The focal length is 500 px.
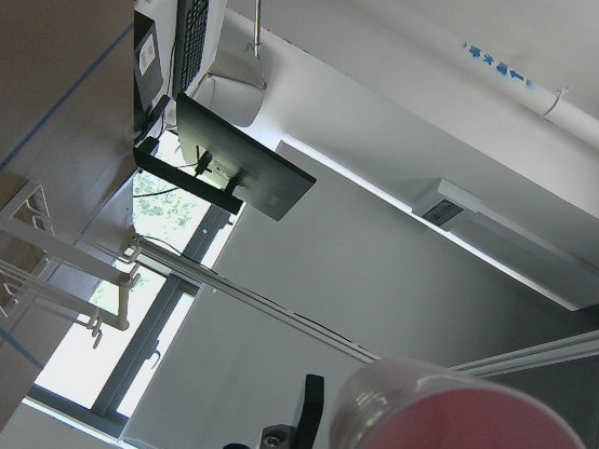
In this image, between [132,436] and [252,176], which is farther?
[132,436]

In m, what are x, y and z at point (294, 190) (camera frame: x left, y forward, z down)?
(0.011, 1.095, -0.074)

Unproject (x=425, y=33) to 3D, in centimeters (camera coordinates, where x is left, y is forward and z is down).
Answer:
(-59.0, 235.4, -89.4)

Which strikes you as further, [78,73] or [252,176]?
[252,176]

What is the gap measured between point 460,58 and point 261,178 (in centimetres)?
164.9

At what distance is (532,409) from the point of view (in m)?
0.21

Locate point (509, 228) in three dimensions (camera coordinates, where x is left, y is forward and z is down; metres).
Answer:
(-1.117, 2.667, 0.020)

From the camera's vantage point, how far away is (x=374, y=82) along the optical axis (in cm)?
231.5

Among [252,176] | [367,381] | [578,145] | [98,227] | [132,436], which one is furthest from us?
[578,145]

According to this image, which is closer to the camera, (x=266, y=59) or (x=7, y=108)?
(x=7, y=108)

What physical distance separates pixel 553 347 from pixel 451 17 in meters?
2.11

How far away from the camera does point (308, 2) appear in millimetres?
2345

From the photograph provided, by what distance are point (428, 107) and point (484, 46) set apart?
578 millimetres

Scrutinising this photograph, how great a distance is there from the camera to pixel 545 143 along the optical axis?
2442mm

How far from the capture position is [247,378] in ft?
8.09

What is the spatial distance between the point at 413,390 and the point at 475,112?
241.2 cm

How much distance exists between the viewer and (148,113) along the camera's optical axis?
1.18m

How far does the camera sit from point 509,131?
7.910 feet

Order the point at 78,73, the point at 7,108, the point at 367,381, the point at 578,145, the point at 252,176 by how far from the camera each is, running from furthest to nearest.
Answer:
the point at 578,145 → the point at 252,176 → the point at 78,73 → the point at 7,108 → the point at 367,381

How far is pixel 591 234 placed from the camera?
2508 millimetres

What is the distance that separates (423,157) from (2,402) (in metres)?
2.08

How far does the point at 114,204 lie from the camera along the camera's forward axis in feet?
3.48

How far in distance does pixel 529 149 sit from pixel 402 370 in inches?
97.37
